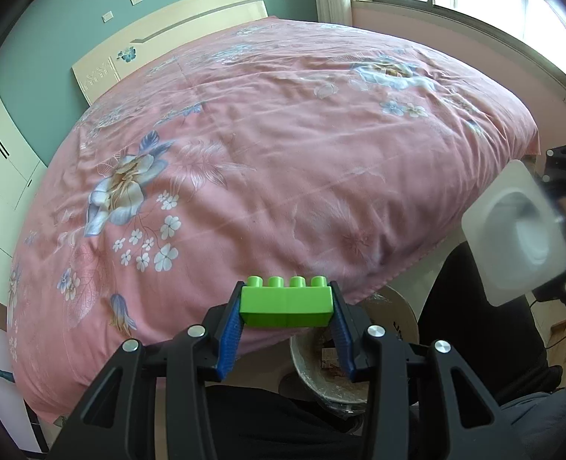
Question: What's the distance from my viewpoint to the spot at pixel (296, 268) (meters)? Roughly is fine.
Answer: 0.22 m

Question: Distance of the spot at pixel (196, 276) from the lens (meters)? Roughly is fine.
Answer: 0.21 m

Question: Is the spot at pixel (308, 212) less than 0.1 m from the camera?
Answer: no

